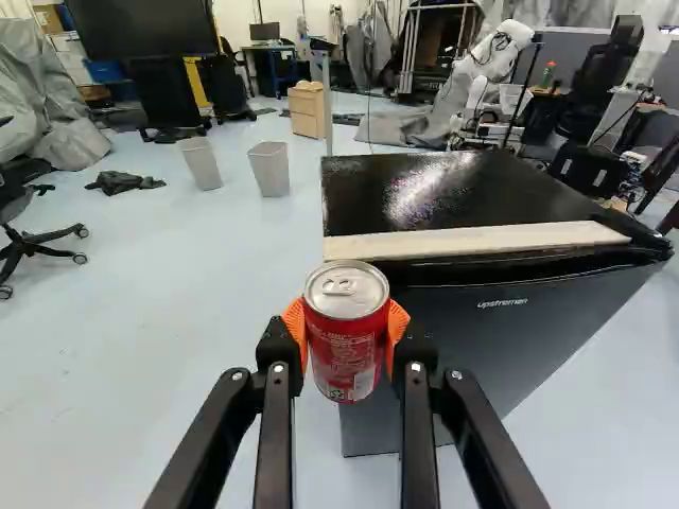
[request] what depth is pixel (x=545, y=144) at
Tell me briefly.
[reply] The camera sees pixel (x=545, y=144) at a depth of 9 feet.
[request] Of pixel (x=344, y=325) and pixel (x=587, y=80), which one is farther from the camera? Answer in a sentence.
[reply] Between pixel (x=587, y=80) and pixel (x=344, y=325), the greater distance from the camera belongs to pixel (x=587, y=80).
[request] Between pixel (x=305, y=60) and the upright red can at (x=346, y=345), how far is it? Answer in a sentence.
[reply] As the crow flies, the upright red can at (x=346, y=345) to pixel (x=305, y=60) is 25 feet.
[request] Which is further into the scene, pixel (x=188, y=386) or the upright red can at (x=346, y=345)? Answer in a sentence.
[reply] Out of pixel (x=188, y=386) and the upright red can at (x=346, y=345), the one further from the camera is pixel (x=188, y=386).
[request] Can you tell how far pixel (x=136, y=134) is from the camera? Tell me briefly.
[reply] The z-distance from the camera to pixel (x=136, y=134) is 13 feet.
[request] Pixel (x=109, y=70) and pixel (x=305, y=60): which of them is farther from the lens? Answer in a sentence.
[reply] Of the pair pixel (x=109, y=70) and pixel (x=305, y=60), the one farther out is pixel (x=305, y=60).
